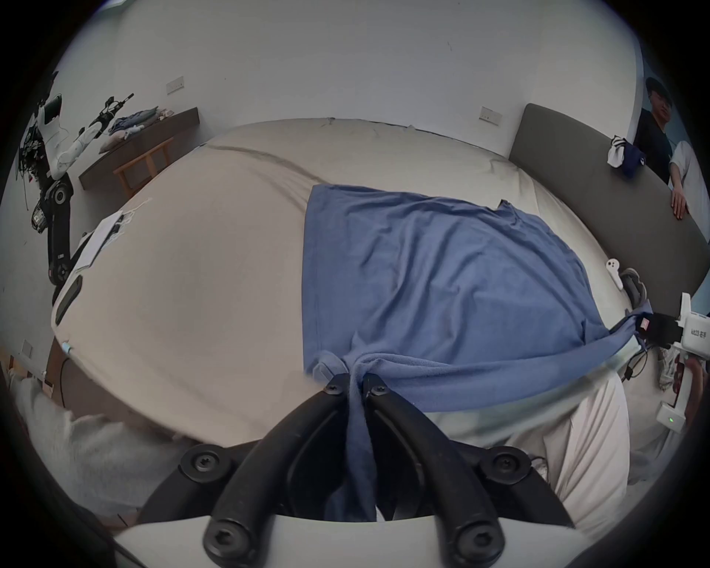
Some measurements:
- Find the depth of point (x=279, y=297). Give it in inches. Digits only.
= 9.7
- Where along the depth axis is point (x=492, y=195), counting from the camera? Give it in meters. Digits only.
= 0.514
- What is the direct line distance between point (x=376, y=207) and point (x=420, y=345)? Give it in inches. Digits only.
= 10.2
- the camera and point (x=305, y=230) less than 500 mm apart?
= Yep.
